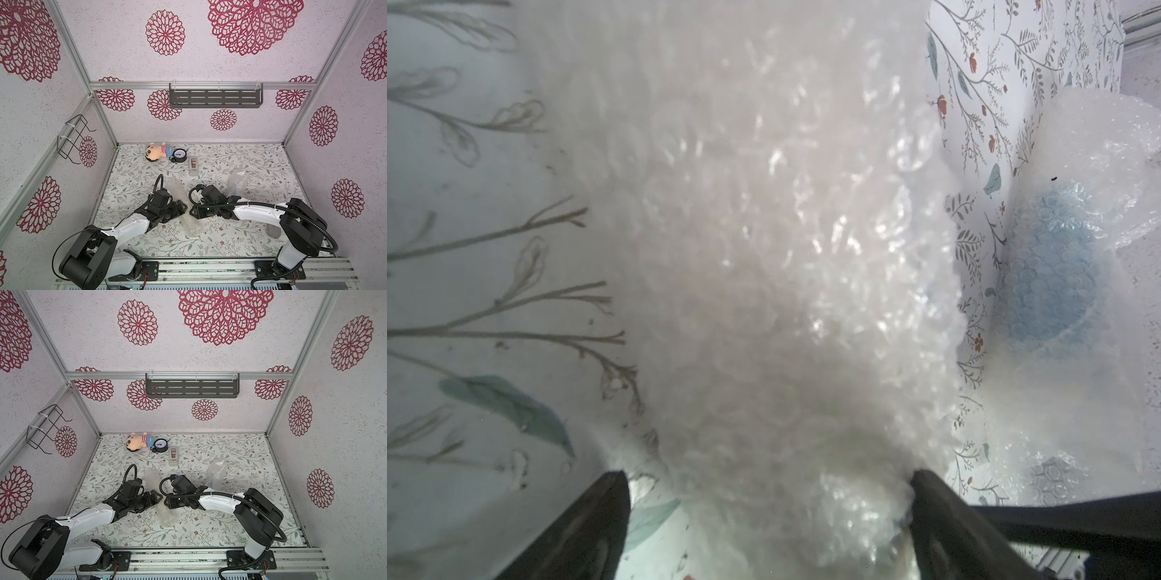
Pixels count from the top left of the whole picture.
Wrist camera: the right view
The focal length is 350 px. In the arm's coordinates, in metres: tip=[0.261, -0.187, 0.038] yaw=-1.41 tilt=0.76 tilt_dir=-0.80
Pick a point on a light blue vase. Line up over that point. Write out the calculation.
Light blue vase: at (1054, 272)
Going straight down, the gripper lands at: (777, 488)
Error right in the image: about 0.259 m
Error up in the image: about 0.051 m
Image right, in the arm's axes = (cos(yaw), sin(yaw)) = (cos(-1.41), sin(-1.41)) = (0.160, -0.987)
Image up, in the arm's axes = (-sin(yaw), cos(yaw)) = (0.987, 0.160)
Move = error right * image right + error up * image up = 0.259 * (0.160, -0.987) + 0.051 * (0.987, 0.160) = (0.092, -0.247) m
Target = tip + move = (0.261, -0.187) + (0.092, -0.247) = (0.353, -0.434) m
Distance to move = sqrt(0.092^2 + (-0.247)^2) = 0.264 m
Lined up already (within 0.02 m)? 0.264 >= 0.02, so no
